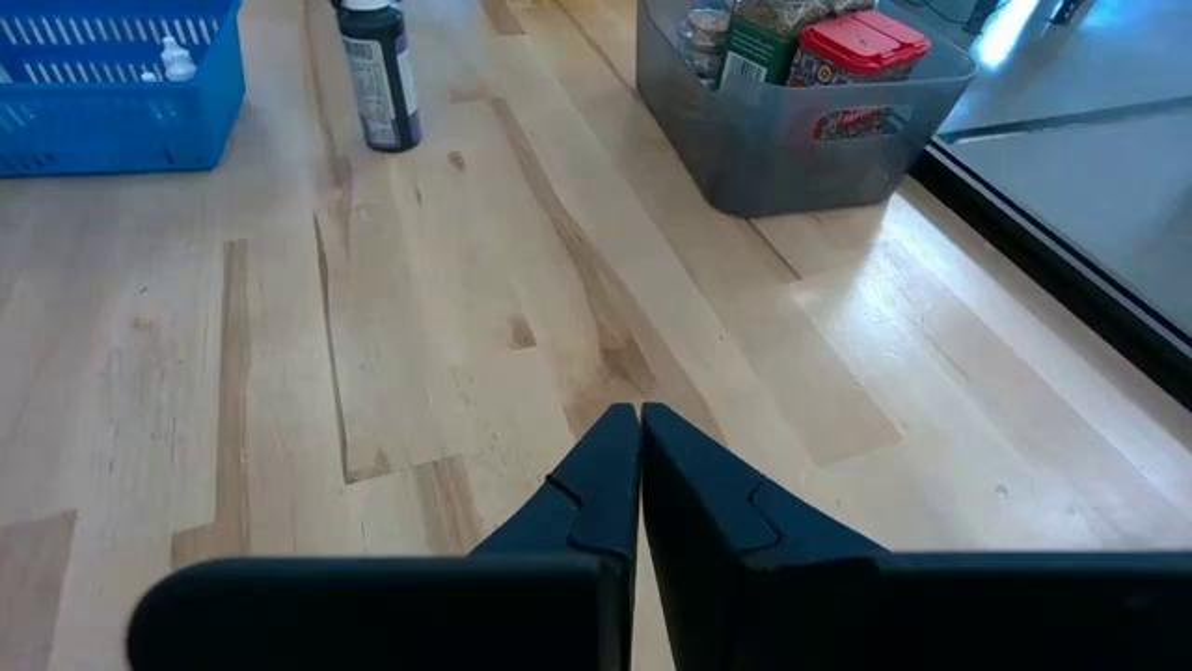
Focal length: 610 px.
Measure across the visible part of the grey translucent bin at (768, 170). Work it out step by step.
Actual size ≈ 18.0 cm
Edges: (649, 107), (949, 110)
Size in the image = sqrt((949 - 649)^2 + (110 - 107)^2) = 300 px
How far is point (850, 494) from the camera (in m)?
0.235
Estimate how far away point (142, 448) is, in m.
0.228
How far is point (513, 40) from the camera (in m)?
0.484
